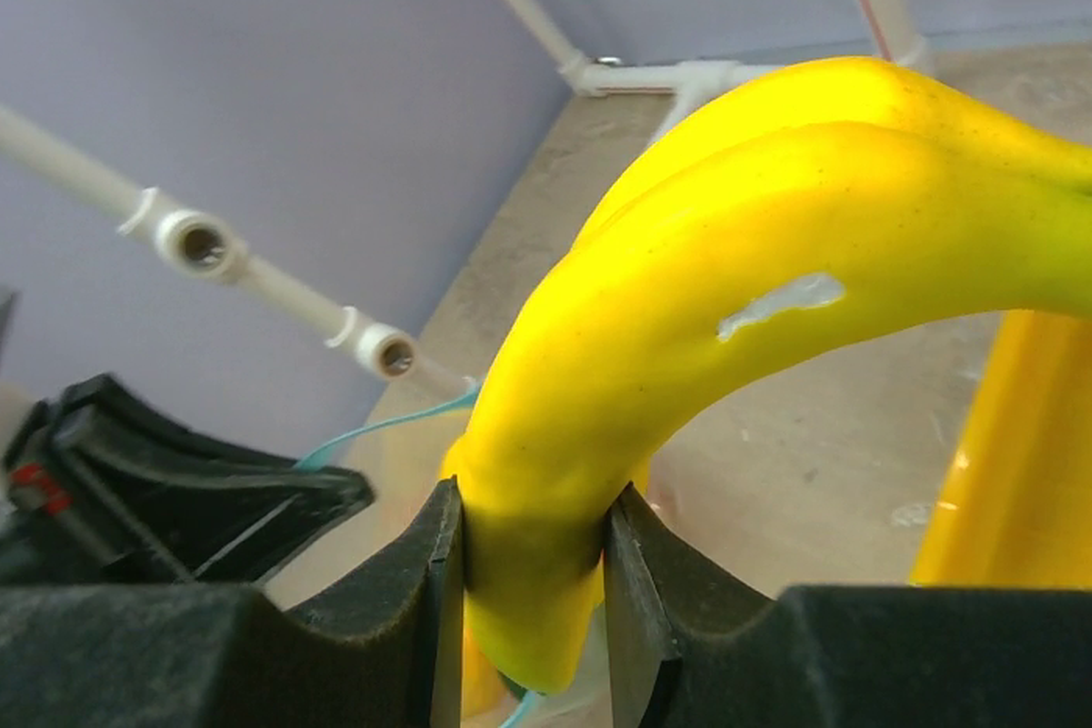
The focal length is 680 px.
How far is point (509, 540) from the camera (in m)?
0.120
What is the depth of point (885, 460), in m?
0.387
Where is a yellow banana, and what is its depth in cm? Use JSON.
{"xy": [785, 243], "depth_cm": 8.6}
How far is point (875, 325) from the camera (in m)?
0.092
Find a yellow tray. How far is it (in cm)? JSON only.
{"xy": [1066, 510], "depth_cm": 32.3}
